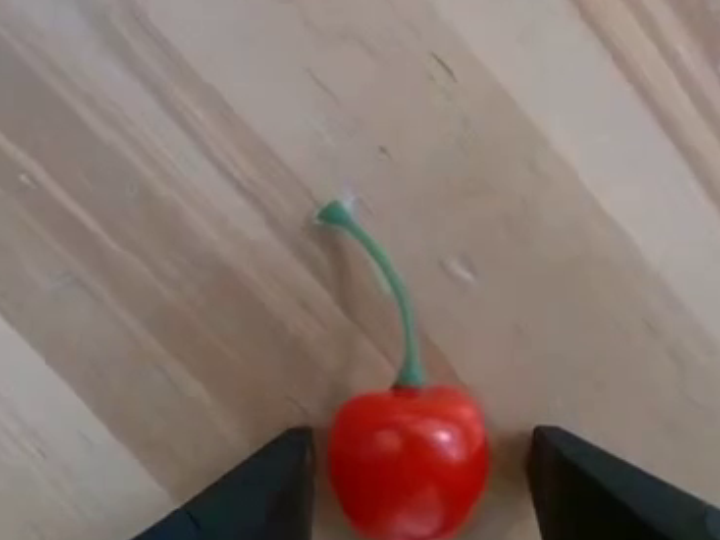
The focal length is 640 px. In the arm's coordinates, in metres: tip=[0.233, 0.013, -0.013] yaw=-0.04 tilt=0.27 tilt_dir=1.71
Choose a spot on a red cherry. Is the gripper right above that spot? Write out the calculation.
Red cherry: at (409, 460)
Spot straight below the gripper: (431, 454)
Offset right in the picture ≈ -0.004 m
Offset up in the picture ≈ 0.003 m
Picture right, in the arm's axes = (cos(yaw), sin(yaw)) = (cos(-0.04), sin(-0.04)) = (0.999, -0.040)
Picture up, in the arm's axes = (-sin(yaw), cos(yaw)) = (0.040, 0.999)
Move = offset right * picture right + offset up * picture up = -0.004 * (0.999, -0.040) + 0.003 * (0.040, 0.999) = (-0.004, 0.003) m
Goal = tip + move = (0.233, 0.013) + (-0.004, 0.003) = (0.229, 0.016) m
Length of the move = sqrt((-0.004)^2 + 0.003^2) = 0.005 m
Lined up (within 0.02 m)? 0.005 < 0.02, so yes
